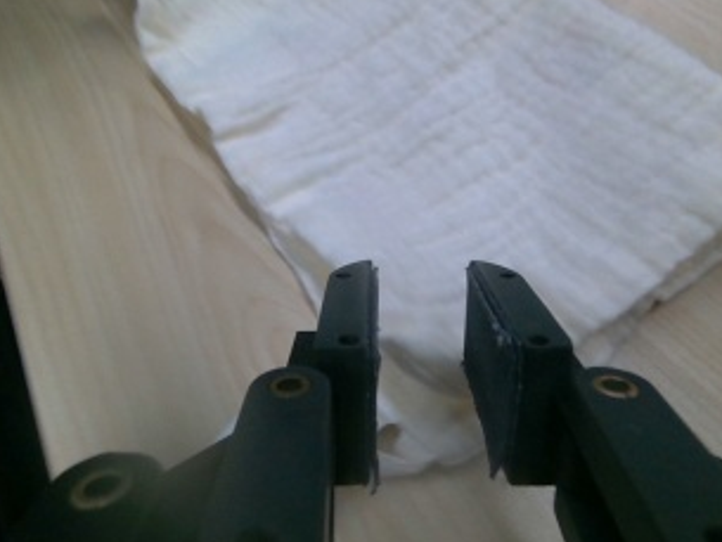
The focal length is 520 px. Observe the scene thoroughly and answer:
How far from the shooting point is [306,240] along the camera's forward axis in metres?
0.17

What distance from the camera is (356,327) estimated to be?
0.08m

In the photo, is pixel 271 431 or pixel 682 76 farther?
pixel 682 76

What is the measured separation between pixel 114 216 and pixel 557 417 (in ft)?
0.57

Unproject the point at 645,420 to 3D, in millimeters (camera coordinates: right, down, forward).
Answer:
(33, 18, 59)

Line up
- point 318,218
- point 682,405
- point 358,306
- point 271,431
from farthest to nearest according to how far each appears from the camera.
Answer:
1. point 318,218
2. point 682,405
3. point 358,306
4. point 271,431

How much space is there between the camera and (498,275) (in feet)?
0.31

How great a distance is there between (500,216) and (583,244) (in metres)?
0.03

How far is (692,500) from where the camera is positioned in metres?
0.05

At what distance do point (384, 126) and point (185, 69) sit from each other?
0.10 metres

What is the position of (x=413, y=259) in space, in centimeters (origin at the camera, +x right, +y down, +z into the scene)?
(1.6, -0.4, 15.4)

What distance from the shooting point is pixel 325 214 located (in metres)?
0.17

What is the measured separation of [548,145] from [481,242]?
4.4cm

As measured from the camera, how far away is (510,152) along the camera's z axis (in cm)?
16.9

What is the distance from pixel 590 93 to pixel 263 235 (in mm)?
122

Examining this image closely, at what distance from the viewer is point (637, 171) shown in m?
0.15

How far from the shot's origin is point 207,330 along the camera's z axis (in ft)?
0.52

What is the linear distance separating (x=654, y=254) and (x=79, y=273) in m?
0.18

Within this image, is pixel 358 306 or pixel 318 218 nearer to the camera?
pixel 358 306

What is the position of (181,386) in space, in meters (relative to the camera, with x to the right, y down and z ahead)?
(-0.052, 0.034, 0.151)

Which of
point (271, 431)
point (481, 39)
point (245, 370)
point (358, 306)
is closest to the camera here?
point (271, 431)

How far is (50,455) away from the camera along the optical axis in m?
0.15

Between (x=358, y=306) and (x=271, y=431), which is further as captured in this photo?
(x=358, y=306)
